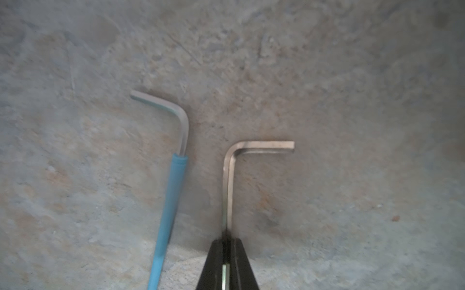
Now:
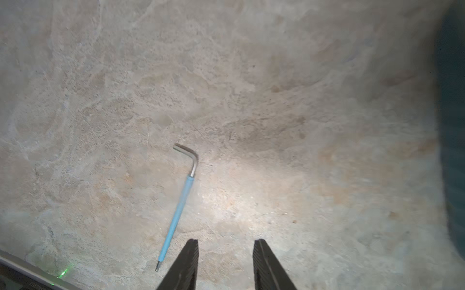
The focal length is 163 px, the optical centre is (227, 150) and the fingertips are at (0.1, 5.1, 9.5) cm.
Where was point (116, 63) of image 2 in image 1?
out of view
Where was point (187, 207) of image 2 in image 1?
[181, 217]
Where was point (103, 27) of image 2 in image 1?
out of view
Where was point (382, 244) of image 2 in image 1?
out of view
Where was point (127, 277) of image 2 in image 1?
out of view
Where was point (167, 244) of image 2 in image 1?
[155, 282]
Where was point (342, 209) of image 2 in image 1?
out of view
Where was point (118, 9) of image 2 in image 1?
out of view
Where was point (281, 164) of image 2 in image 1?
[379, 103]
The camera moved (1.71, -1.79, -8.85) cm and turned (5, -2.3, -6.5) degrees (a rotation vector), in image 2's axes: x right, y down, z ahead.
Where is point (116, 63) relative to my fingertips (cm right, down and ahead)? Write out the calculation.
In image 1: out of view, so can't triangulate
Estimated depth: about 15.9 cm
Right of the camera: about -10.8 cm
Down from the camera: about -8.0 cm
From the fingertips = (right, down, depth) - fingertips = (-10.8, -8.0, 15.9) - (0.1, 5.1, 9.5) = (-10.9, -13.1, 6.4) cm
Would closing now pinch that exact spot? no
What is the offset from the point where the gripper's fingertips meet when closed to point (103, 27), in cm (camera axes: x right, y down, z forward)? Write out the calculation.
In image 1: out of view, so can't triangulate
Estimated depth: about 15.4 cm
Right of the camera: about -11.6 cm
Down from the camera: about -10.9 cm
From the fingertips = (right, down, depth) - fingertips = (-11.6, -10.9, 15.4) - (0.1, 5.1, 9.5) = (-11.7, -16.0, 5.9) cm
Would closing now pinch that exact spot? no
